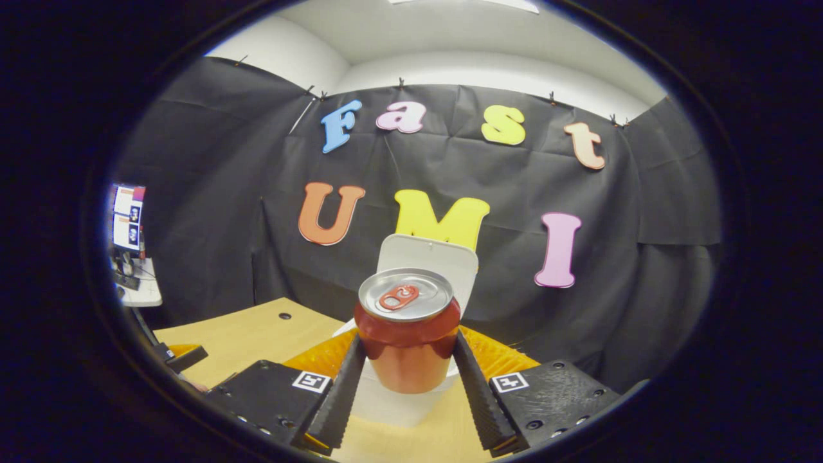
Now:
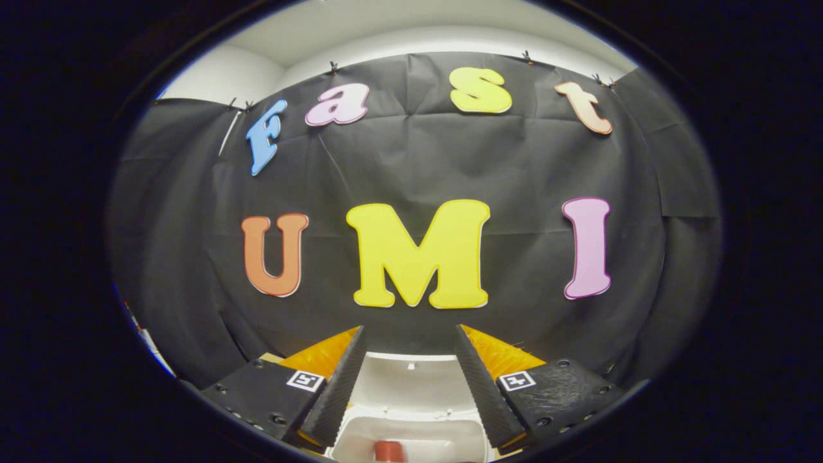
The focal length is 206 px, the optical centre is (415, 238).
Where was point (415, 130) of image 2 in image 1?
[452, 148]
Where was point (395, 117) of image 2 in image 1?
[440, 136]
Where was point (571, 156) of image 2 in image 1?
[560, 182]
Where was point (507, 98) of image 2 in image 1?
[522, 134]
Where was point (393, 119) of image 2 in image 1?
[439, 137]
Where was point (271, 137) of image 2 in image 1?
[345, 128]
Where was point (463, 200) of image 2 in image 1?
[474, 199]
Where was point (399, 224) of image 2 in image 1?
[429, 206]
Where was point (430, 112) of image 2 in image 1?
[465, 137]
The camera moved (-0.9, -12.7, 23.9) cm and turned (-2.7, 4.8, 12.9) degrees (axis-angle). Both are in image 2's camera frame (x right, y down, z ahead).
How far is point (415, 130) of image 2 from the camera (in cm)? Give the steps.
Match in image 1: (452, 148)
Lens distortion: too large to triangulate
Estimated depth ≈ 50.2 cm
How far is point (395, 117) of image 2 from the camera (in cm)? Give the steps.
Match in image 1: (440, 136)
Lens distortion: too large to triangulate
Estimated depth ≈ 50.9 cm
